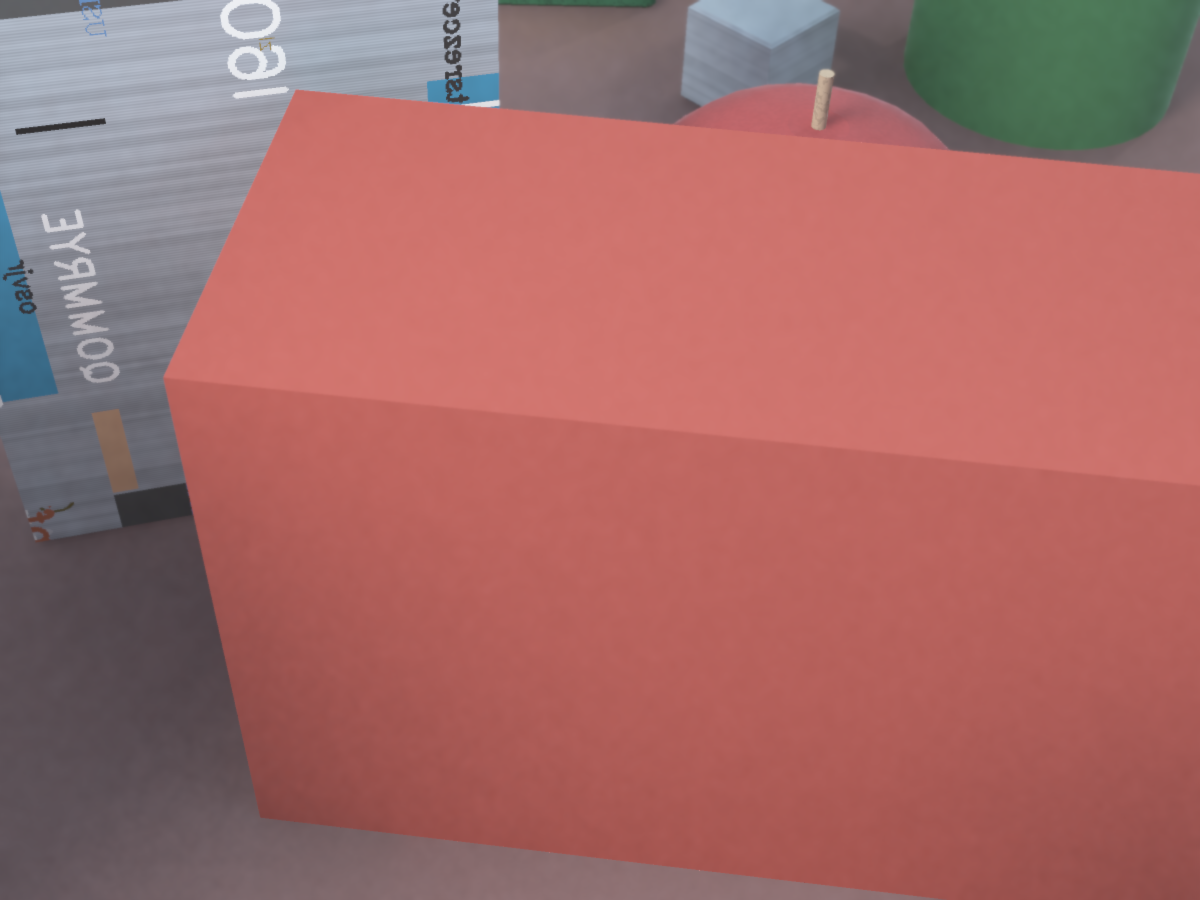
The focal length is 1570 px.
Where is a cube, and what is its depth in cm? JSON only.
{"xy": [755, 45], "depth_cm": 36.6}
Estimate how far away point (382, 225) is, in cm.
20.0
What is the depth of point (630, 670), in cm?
20.8
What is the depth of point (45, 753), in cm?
25.2
